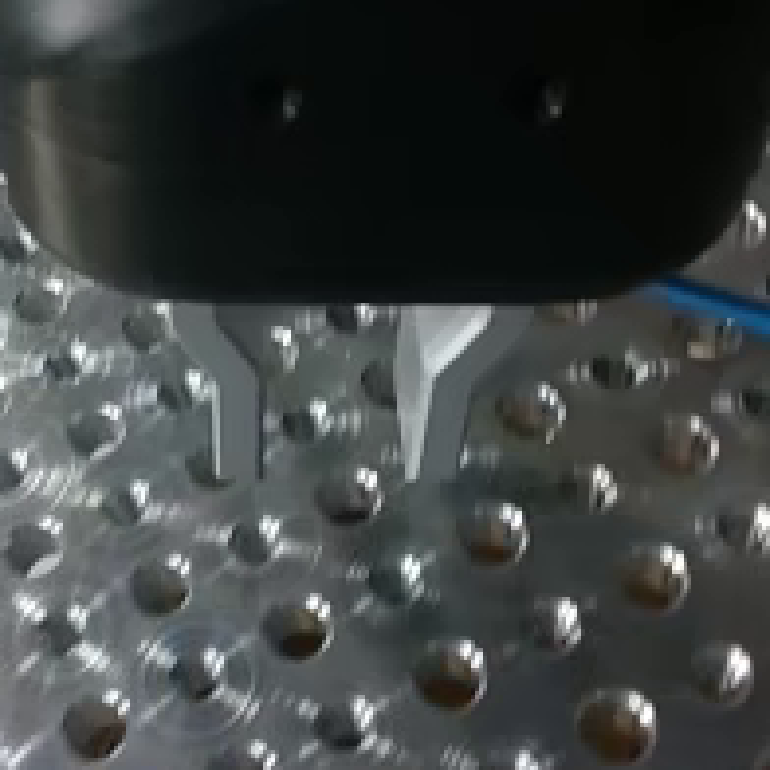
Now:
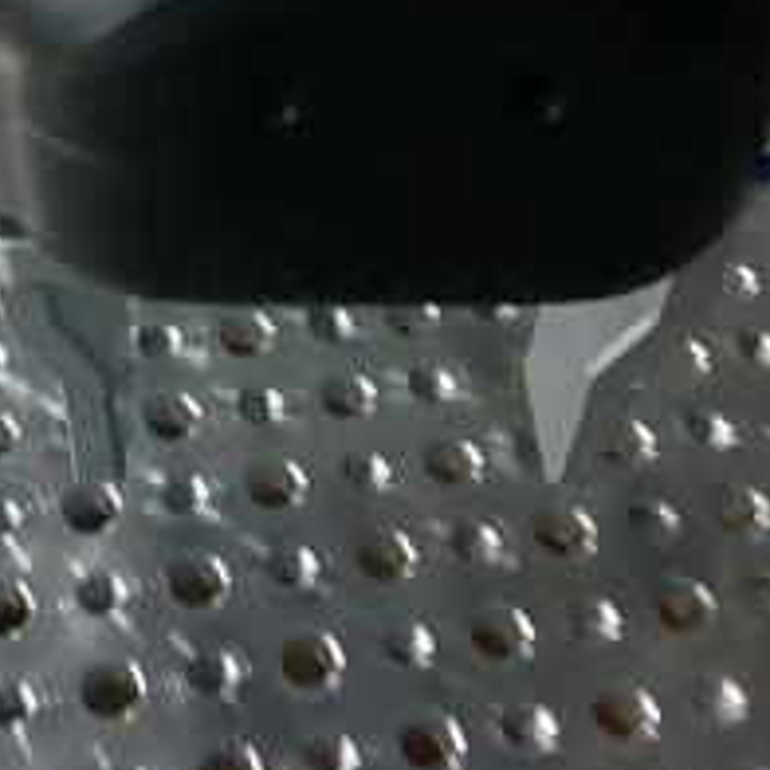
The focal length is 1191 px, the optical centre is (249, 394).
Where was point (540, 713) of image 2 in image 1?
out of view
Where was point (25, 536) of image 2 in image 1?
[238, 679]
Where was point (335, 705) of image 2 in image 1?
[661, 761]
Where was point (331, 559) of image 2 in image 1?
[588, 596]
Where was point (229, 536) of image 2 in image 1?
[463, 606]
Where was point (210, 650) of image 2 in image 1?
[491, 743]
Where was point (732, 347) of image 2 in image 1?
out of view
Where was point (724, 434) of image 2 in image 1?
out of view
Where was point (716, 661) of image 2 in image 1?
out of view
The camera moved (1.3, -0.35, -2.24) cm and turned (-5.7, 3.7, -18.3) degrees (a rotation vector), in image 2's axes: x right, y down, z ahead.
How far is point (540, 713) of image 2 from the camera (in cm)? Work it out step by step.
In image 1: out of view, so can't triangulate
Depth ≈ 17.0 cm
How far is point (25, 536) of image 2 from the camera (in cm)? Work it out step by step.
In image 1: (238, 679)
Lens distortion: small
Without the rotation = (238, 679) rotated by (5.7, -3.7, 18.3) degrees = (94, 530)
Parallax in x = 94 - 25 = 69 px
Pixels from centre = 94 - 249 = -155 px
Depth = (focal length × move right - pixels from centre × move ahead) / parallax = (1191 × 1.3 - (-155) × (-2.24)) / 69 = (1548.3 - 347.2) / 69 = 1201.1 / 69 = 17.4 cm
